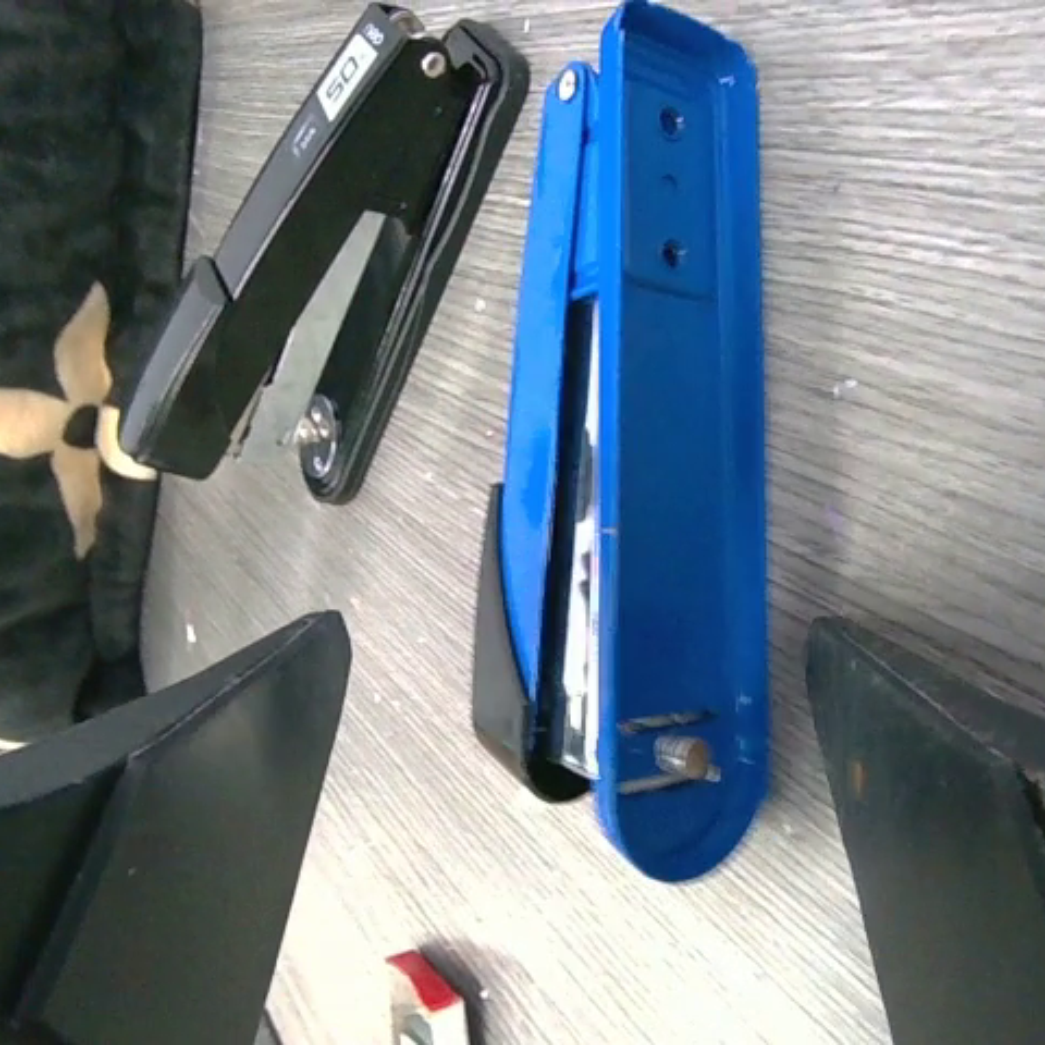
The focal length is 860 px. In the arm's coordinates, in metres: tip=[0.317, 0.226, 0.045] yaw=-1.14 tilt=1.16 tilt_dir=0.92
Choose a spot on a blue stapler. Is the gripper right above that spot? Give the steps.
Blue stapler: at (621, 641)
Where the gripper would land: (579, 634)
Offset right in the picture ≈ 0.013 m
Offset up in the picture ≈ -0.001 m
Picture right, in the arm's axes = (cos(yaw), sin(yaw)) = (cos(-1.14), sin(-1.14)) = (0.418, -0.909)
Picture up, in the arm's axes = (-sin(yaw), cos(yaw)) = (0.909, 0.418)
Move = offset right · picture right + offset up · picture up = 0.013 · (0.418, -0.909) + (-0.001) · (0.909, 0.418) = (0.005, -0.012) m
Target = tip + move = (0.317, 0.226) + (0.005, -0.012) = (0.322, 0.214) m
Length of the move = √(0.005² + (-0.012)²) = 0.013 m
Lined up (within 0.02 m)? 0.013 < 0.02, so yes
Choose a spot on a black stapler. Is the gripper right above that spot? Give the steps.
Black stapler: at (290, 336)
Where the gripper would land: (579, 634)
Offset right in the picture ≈ -0.124 m
Offset up in the picture ≈ 0.081 m
Picture right, in the arm's axes = (cos(yaw), sin(yaw)) = (cos(-1.14), sin(-1.14)) = (0.418, -0.909)
Picture up, in the arm's axes = (-sin(yaw), cos(yaw)) = (0.909, 0.418)
Move = offset right · picture right + offset up · picture up = -0.124 · (0.418, -0.909) + 0.081 · (0.909, 0.418) = (0.022, 0.147) m
Target = tip + move = (0.317, 0.226) + (0.022, 0.147) = (0.339, 0.373) m
Length of the move = √(0.022² + 0.147²) = 0.149 m
Lined up (within 0.02 m)? 0.149 ≥ 0.02, so no
